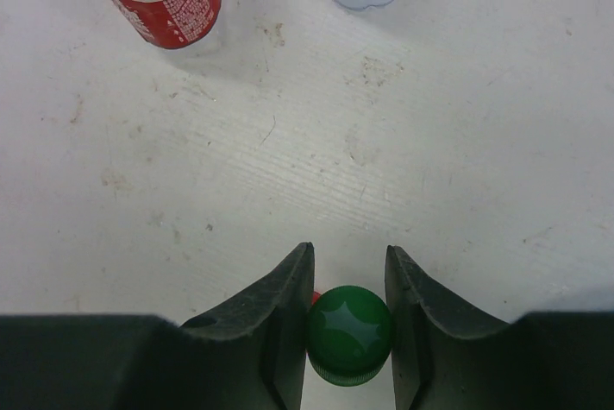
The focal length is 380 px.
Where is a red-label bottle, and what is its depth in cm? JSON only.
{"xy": [172, 22], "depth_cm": 19.0}
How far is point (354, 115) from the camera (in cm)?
23.1
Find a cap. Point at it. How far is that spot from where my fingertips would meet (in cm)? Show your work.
Where the fingertips would meet: at (349, 252), depth: about 14.9 cm
Cap: at (347, 319), depth: about 11.1 cm
Ahead = object depth - fingertip depth = 11.1 - 14.9 = -3.8 cm
Right of the fingertips: about 0.0 cm
Down from the fingertips: about 1.5 cm
Total distance = sqrt(ahead^2 + right^2 + down^2) = sqrt((-3.8)^2 + 0.0^2 + 1.5^2) = 4.1 cm
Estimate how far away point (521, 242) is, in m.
0.226
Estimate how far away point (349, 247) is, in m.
0.225
